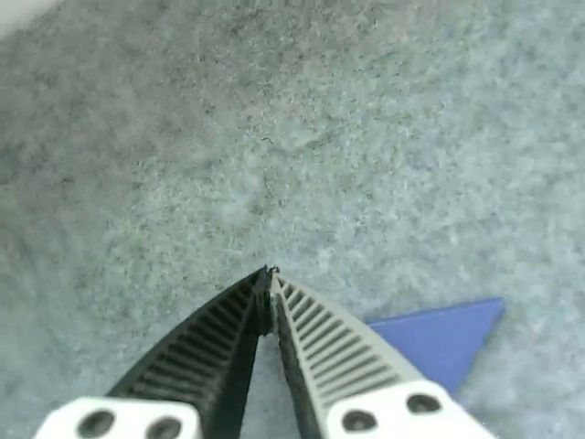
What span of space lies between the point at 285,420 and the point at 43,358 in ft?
0.29

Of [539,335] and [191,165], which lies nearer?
[539,335]

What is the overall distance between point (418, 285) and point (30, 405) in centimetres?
13.7

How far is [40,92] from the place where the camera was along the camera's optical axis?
0.18 metres

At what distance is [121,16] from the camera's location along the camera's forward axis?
0.18 metres

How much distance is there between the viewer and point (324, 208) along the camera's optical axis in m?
0.14

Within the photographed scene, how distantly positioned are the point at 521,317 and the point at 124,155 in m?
0.14

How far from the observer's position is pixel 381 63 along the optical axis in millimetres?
142

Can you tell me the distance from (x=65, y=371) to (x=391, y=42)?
160 mm

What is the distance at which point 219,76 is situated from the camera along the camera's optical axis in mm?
158

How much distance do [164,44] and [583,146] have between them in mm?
154

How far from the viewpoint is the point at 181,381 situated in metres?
0.08

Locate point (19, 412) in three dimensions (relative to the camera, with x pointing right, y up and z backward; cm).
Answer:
(-9.5, -6.7, -14.3)

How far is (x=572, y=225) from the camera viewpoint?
11.6 centimetres

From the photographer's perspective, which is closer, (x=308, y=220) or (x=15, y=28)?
(x=308, y=220)

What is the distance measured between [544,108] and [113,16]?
0.17 metres

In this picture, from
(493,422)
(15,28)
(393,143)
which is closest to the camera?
(493,422)

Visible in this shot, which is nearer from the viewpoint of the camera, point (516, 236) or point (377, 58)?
point (516, 236)

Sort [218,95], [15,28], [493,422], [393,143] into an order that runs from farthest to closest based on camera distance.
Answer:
[15,28] → [218,95] → [393,143] → [493,422]

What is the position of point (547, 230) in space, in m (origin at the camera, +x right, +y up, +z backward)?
(0.072, -0.003, -0.118)

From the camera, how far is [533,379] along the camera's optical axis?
0.11 meters

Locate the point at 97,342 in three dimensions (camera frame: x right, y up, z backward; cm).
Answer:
(-6.7, -4.2, -14.3)

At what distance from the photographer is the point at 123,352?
140mm
